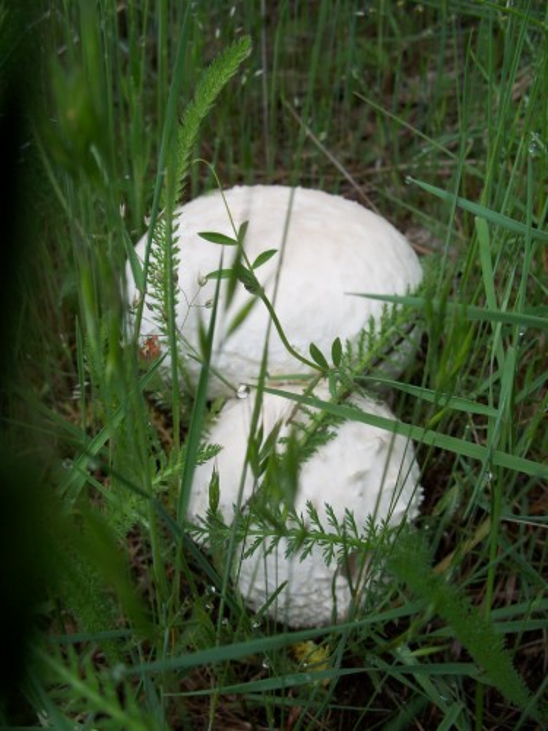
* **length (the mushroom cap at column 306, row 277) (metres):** 0.11
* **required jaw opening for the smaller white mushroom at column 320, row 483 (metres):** 0.09
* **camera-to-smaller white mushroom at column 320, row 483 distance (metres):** 0.50
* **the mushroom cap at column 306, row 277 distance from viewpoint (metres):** 0.53
